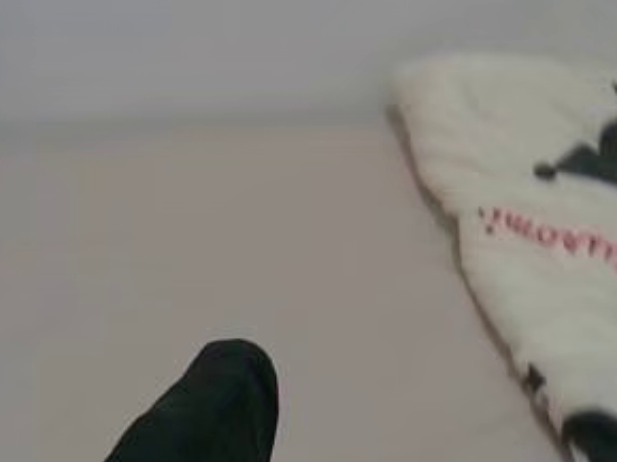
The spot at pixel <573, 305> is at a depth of 0.58 m.
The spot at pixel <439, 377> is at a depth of 0.58 m.
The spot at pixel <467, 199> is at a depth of 0.69 m.
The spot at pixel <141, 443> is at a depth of 0.08 m.
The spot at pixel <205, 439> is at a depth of 0.08 m.
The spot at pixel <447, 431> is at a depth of 0.54 m.
